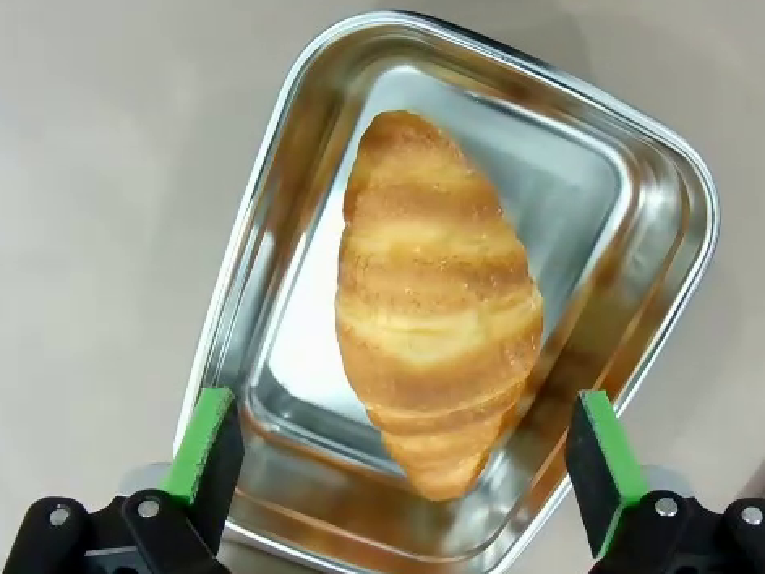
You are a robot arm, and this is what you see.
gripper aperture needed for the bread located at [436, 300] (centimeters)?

6.6 centimeters

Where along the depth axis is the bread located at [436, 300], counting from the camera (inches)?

6.7 inches

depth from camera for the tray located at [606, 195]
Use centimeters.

19.9 centimeters

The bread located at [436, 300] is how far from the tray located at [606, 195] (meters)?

0.076 meters

